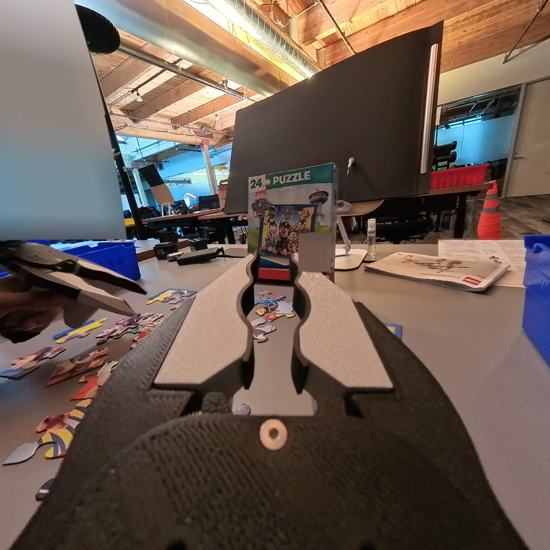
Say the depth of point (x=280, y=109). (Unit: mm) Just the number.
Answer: 541
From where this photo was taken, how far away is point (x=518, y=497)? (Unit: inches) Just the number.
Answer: 5
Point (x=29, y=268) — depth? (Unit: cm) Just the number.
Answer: 26
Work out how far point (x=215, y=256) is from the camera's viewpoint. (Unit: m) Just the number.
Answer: 0.73
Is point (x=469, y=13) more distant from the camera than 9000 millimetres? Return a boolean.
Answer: false
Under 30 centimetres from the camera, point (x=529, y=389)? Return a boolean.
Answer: true
